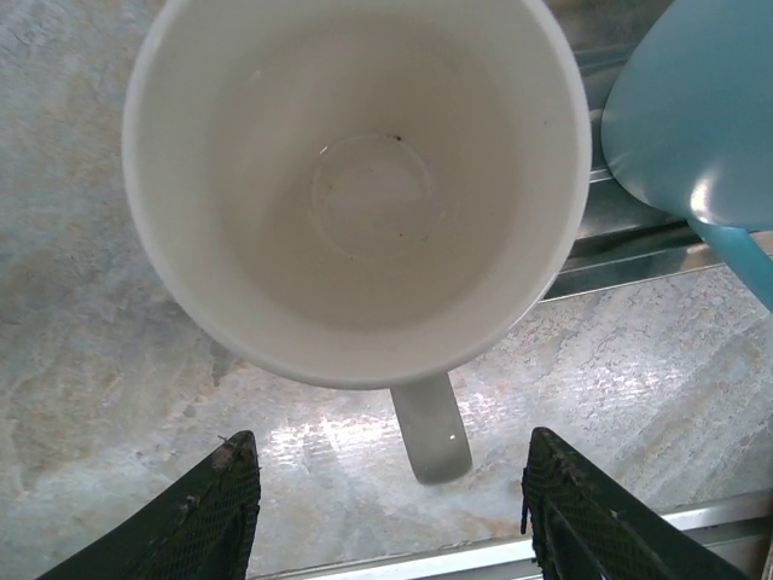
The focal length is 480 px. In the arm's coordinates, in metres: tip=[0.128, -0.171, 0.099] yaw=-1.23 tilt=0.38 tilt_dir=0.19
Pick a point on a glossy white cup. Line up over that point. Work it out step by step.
Glossy white cup: at (364, 181)
Where the gripper would land: (376, 350)
Error right in the image ~ -0.004 m
Error up in the image ~ 0.064 m
Image right, in the arm's axes = (cos(yaw), sin(yaw)) = (cos(-1.23), sin(-1.23)) = (0.334, -0.942)
Image up, in the arm's axes = (-sin(yaw), cos(yaw)) = (0.942, 0.334)
Move = error right * image right + error up * image up = -0.004 * (0.334, -0.942) + 0.064 * (0.942, 0.334) = (0.059, 0.025) m
New position = tip + move = (0.128, -0.171) + (0.059, 0.025) = (0.187, -0.146) m
Distance to move = sqrt(0.059**2 + 0.025**2) = 0.064 m
Already lined up (within 0.02 m)? 0.064 >= 0.02, so no
